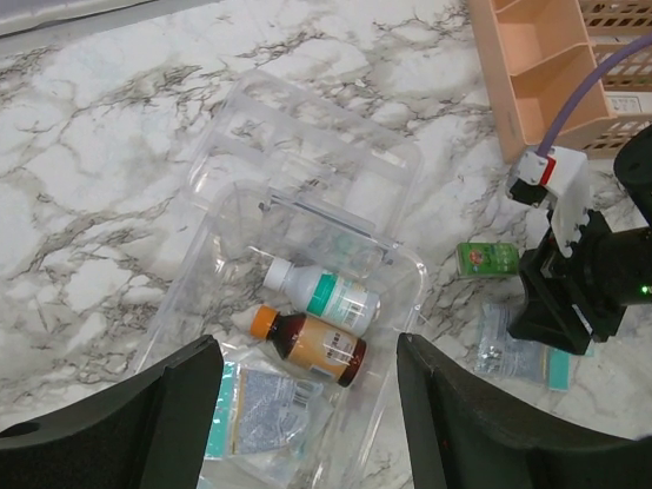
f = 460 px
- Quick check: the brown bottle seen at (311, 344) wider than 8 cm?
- no
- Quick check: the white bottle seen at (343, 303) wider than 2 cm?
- yes
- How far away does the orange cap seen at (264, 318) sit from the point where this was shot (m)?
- 0.393 m
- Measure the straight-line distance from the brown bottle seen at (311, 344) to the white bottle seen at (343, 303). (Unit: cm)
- 4.5 cm
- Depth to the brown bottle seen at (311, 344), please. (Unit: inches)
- 15.2 in
